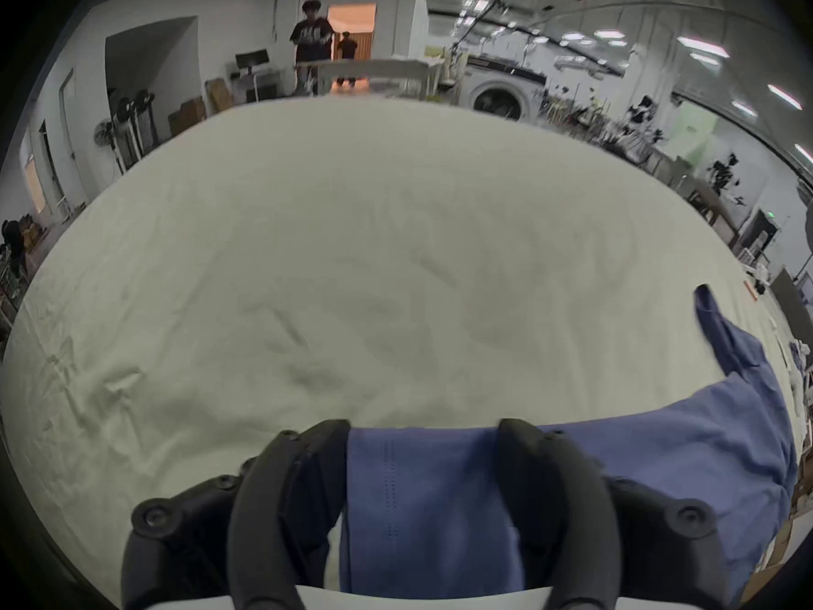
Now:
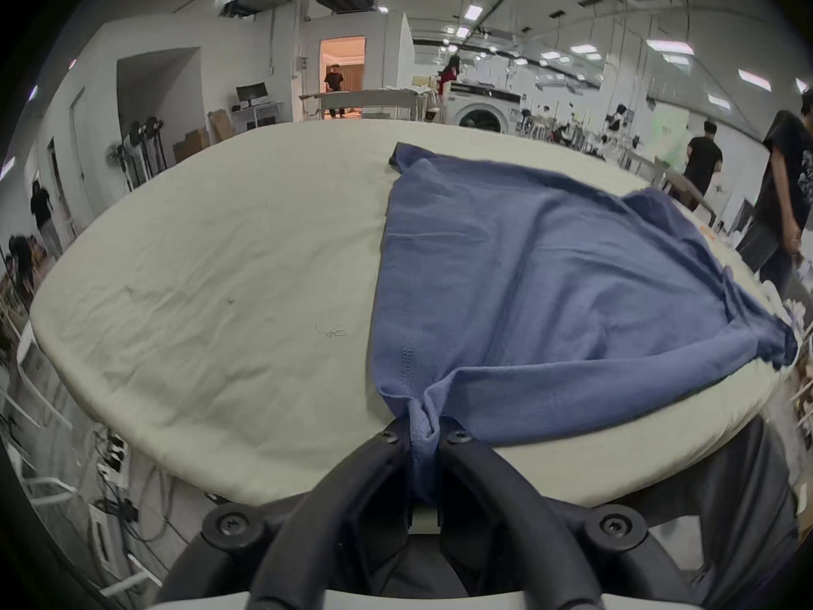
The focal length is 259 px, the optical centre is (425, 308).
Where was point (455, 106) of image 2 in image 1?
[472, 82]
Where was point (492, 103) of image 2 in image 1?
[513, 82]
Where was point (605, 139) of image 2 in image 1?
[626, 130]
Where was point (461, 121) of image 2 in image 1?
[477, 99]
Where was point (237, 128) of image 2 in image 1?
[236, 97]
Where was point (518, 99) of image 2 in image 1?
[543, 82]
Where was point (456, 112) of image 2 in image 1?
[473, 88]
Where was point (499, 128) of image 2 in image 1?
[519, 111]
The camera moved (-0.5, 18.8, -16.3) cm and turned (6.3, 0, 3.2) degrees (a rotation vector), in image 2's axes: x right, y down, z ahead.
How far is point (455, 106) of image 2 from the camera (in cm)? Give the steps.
In image 1: (472, 82)
Lens distortion: too large to triangulate
Estimated depth ≈ 162.7 cm
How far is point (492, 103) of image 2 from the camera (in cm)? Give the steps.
In image 1: (513, 82)
Lens distortion: too large to triangulate
Estimated depth ≈ 158.8 cm
